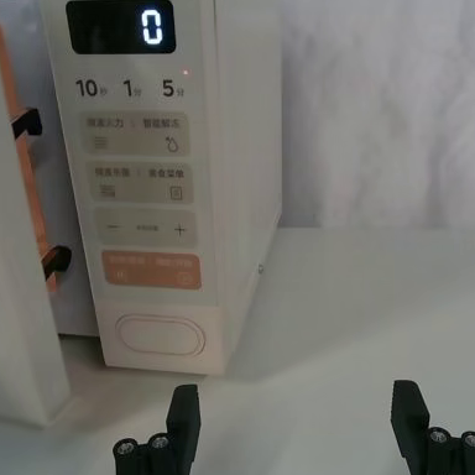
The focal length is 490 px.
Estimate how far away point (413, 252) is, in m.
0.50
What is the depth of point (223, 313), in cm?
29.0
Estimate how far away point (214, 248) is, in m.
0.27
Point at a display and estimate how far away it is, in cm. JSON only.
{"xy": [106, 27], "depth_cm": 22.9}
